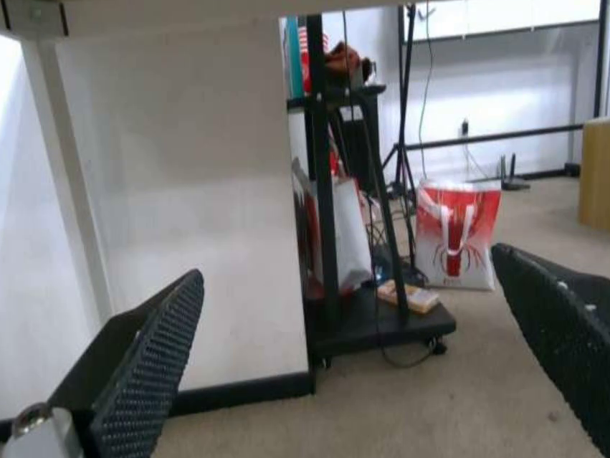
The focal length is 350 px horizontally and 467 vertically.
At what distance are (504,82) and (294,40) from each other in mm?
2642

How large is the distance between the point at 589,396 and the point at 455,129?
3.194m

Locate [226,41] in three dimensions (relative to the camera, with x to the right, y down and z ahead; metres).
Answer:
(-0.165, -0.298, 0.755)

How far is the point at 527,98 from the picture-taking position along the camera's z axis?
289.3 cm

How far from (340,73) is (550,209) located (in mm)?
1893

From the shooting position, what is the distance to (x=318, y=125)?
2.997ft

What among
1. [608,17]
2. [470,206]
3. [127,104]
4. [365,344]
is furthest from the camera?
[608,17]

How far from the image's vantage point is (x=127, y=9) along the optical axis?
626mm

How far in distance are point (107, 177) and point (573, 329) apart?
2.867 feet

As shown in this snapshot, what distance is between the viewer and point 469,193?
1.253 m

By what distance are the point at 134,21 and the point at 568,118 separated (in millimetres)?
3445

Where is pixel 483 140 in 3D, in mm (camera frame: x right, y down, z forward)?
(1428, -529, 2754)

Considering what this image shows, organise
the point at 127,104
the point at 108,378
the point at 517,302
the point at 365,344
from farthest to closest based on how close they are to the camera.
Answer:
the point at 365,344, the point at 127,104, the point at 517,302, the point at 108,378

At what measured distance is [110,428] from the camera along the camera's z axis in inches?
2.95

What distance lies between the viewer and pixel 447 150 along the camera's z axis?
291.5 centimetres

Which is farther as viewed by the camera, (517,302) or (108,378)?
(517,302)

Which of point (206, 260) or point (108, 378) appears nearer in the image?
point (108, 378)

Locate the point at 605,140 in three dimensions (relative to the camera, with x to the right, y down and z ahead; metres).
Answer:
(1.473, -0.327, 1.661)

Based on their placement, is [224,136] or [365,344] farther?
[365,344]

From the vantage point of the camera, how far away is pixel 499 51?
282.6cm

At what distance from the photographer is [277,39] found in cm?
76.4

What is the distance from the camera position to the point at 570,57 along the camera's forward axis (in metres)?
2.817

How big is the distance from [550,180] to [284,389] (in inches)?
118.07
